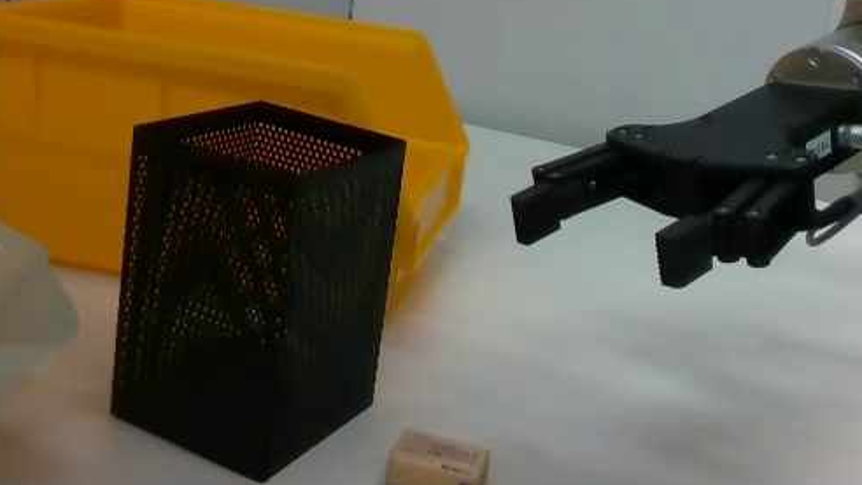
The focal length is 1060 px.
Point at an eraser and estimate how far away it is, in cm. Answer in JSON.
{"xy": [440, 470], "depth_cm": 36.6}
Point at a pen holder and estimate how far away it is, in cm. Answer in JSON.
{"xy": [261, 207], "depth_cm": 35.2}
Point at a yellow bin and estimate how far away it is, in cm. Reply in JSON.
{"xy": [97, 63], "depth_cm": 48.8}
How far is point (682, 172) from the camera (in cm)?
38.6
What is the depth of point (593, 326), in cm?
53.3
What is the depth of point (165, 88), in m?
0.486
